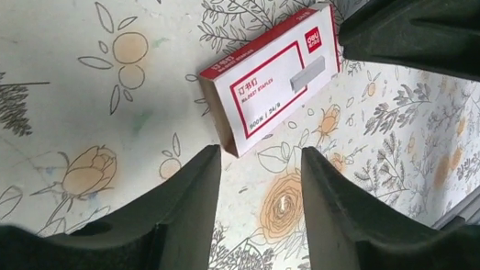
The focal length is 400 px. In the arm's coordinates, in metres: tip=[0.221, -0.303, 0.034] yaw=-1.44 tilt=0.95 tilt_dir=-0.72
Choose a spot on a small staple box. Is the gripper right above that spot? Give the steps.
Small staple box: at (263, 81)
Going straight down, the gripper lands at: (227, 139)
Gap right in the picture ≈ 0.019 m
Gap up in the picture ≈ 0.022 m
Picture right, in the arm's axes = (cos(yaw), sin(yaw)) = (cos(-1.44), sin(-1.44)) = (0.130, -0.991)
Picture up, in the arm's axes = (-sin(yaw), cos(yaw)) = (0.991, 0.130)
Move = gap right * picture right + gap up * picture up = 0.019 * (0.130, -0.991) + 0.022 * (0.991, 0.130) = (0.024, -0.016) m
Target = tip + move = (0.221, -0.303) + (0.024, -0.016) = (0.245, -0.319) m
Length of the move = sqrt(0.024^2 + (-0.016)^2) = 0.029 m
Lined up (within 0.02 m)? 0.029 >= 0.02, so no
